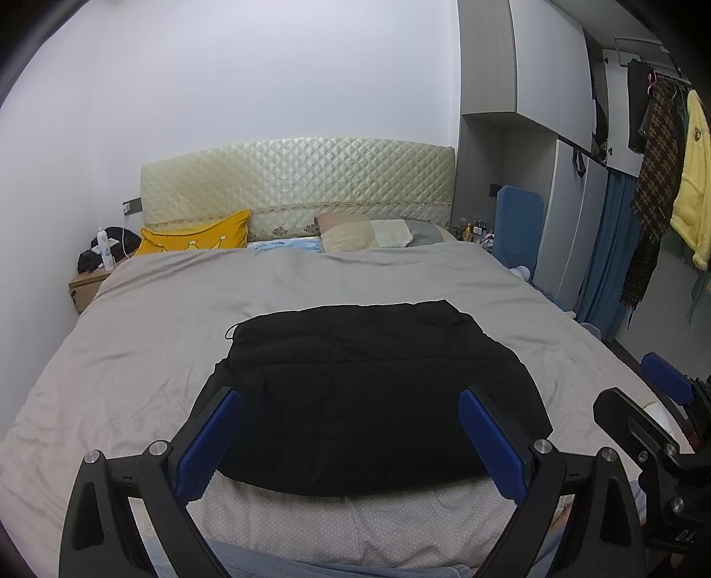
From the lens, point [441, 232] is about 124.2 cm away.
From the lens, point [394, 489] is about 27.9 cm away.
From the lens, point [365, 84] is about 108.5 cm away.
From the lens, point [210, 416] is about 8.6 cm away.
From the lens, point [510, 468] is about 6.3 cm away.
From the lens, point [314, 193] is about 128.0 cm away.
